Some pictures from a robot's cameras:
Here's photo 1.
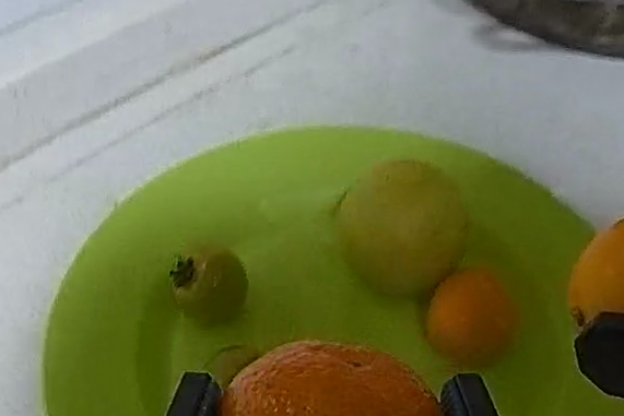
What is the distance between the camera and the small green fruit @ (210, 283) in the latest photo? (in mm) 233
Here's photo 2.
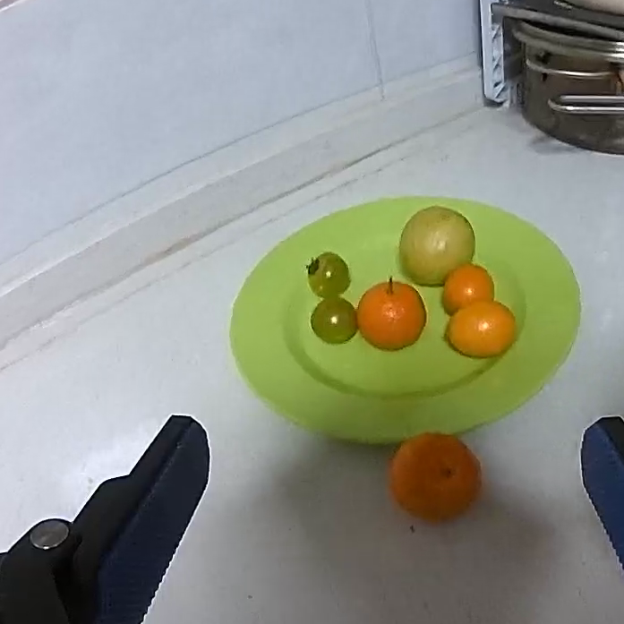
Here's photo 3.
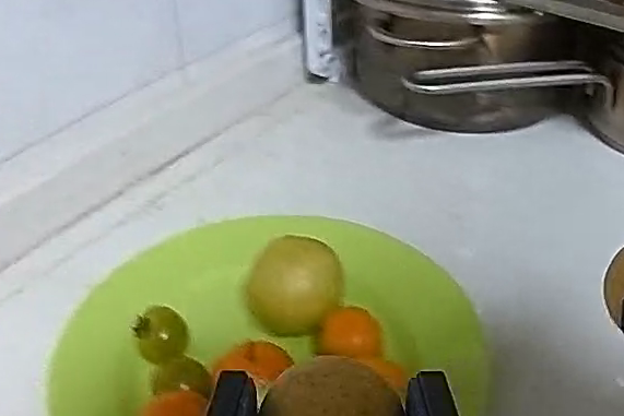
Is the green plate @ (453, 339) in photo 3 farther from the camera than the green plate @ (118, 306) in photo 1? Yep.
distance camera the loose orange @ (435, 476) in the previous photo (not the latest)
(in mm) 229
